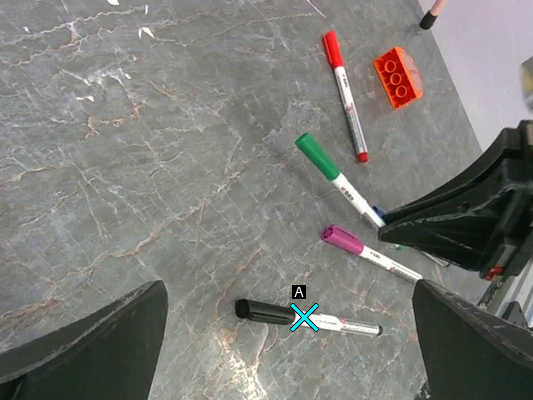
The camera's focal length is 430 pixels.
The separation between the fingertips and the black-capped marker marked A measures 14.1 centimeters.
